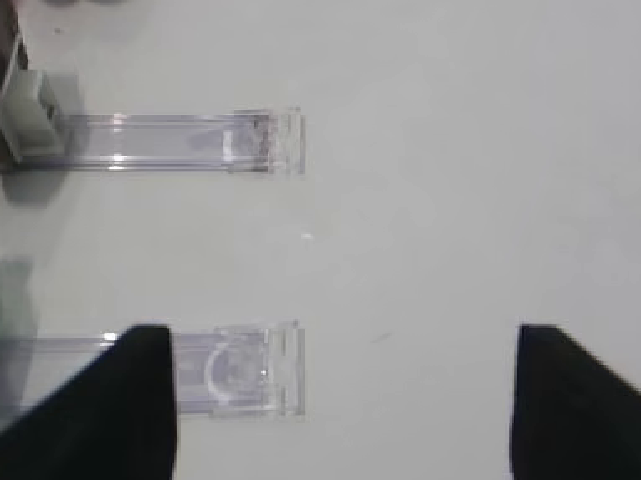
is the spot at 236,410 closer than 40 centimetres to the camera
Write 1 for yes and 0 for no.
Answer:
1
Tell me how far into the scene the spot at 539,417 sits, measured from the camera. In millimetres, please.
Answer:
About 109 millimetres from the camera.
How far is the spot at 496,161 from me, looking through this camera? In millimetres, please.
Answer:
Looks like 408 millimetres.
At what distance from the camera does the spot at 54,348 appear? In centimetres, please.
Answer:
About 35.3 centimetres.
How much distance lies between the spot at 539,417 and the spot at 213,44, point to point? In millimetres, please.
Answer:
Close to 383 millimetres.
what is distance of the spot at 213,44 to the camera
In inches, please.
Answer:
18.0 inches or so.
